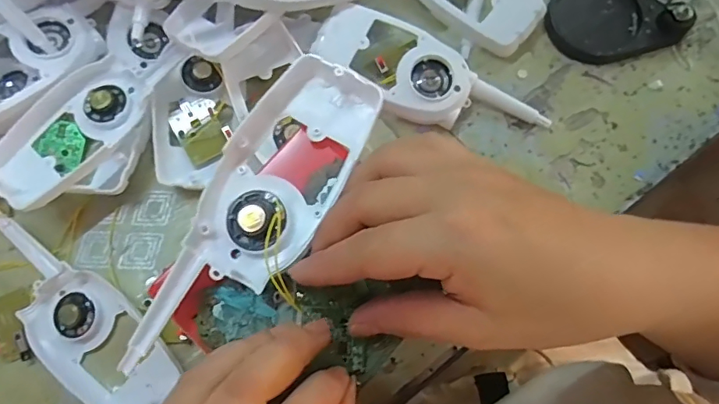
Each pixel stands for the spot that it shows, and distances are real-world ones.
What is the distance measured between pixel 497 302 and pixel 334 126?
119 millimetres

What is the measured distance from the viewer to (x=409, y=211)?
0.183 metres

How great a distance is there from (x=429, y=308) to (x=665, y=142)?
0.243m

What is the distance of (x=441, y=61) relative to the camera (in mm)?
332

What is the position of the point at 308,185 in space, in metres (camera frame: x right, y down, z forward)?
(-0.025, -0.008, 0.243)

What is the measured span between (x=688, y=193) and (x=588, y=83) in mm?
864

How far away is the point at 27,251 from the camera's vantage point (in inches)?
12.48

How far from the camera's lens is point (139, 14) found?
322 millimetres

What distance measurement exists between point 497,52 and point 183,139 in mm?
229

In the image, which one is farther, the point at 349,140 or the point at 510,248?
the point at 349,140

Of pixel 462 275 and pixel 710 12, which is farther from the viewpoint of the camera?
pixel 710 12

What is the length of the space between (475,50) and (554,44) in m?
0.057

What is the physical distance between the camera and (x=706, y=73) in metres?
0.344

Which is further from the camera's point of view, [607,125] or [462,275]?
[607,125]

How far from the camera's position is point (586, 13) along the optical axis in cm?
35.4

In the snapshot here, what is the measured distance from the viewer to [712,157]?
3.173ft

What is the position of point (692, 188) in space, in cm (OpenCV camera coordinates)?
(69.0, -2.8, 102.0)

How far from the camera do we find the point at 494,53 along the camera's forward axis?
355 millimetres

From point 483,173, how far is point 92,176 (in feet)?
0.904

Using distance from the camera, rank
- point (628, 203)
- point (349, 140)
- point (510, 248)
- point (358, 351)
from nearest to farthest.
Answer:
point (510, 248), point (358, 351), point (349, 140), point (628, 203)

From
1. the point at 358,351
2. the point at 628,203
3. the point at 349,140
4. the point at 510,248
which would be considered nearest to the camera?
the point at 510,248

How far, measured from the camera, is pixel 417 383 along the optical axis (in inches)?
12.10

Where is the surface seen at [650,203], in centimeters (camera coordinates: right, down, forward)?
(64.1, 0.3, 108.3)
